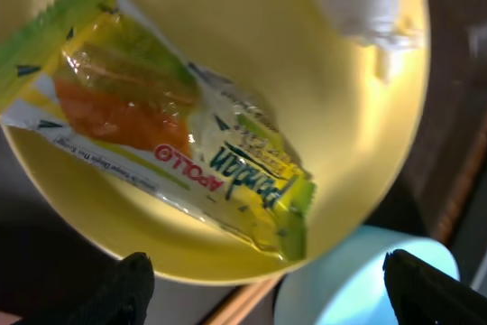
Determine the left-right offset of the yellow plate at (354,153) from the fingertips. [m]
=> Right 0.051 metres
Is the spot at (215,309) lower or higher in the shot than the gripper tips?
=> Lower
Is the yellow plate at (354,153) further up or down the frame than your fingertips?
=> Up
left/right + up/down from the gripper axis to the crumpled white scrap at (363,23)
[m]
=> Right 0.047 metres, up 0.071 metres
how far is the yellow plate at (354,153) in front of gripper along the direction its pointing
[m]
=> Around 0.081 metres
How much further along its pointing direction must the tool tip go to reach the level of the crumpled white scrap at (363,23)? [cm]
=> Around 8.5 centimetres
